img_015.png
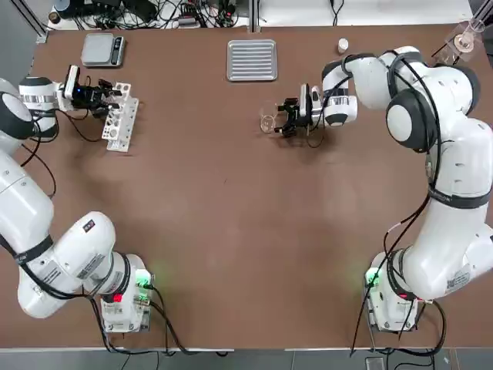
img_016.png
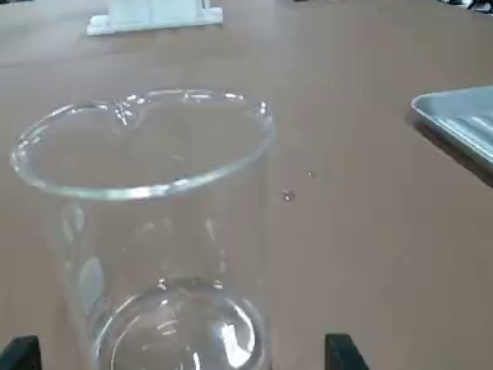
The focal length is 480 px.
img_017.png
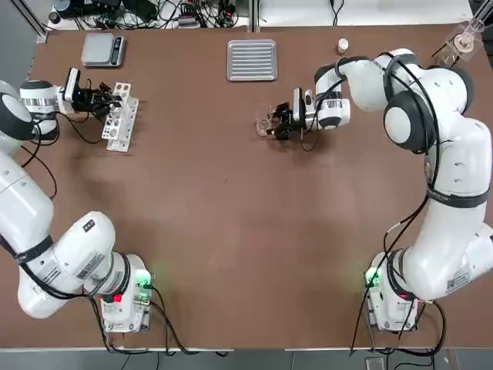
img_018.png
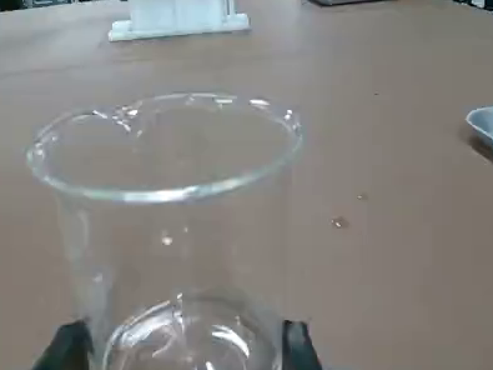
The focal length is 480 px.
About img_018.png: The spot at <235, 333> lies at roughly 18.5cm from the camera.
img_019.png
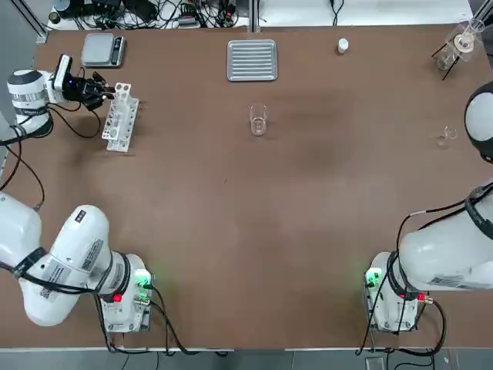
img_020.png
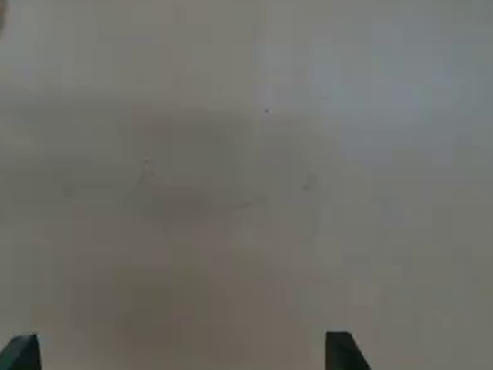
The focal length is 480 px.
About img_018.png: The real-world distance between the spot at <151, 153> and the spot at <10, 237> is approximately 13.4cm.
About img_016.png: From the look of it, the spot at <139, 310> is 20.4cm from the camera.
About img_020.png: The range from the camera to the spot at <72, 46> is 56.7cm.
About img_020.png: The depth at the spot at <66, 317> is 63.0cm.
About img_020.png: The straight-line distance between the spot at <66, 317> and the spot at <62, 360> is 6.2cm.
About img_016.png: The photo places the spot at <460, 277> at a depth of 22.4cm.
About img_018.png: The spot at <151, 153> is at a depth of 19.1cm.
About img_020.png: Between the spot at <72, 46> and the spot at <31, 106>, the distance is 9.2cm.
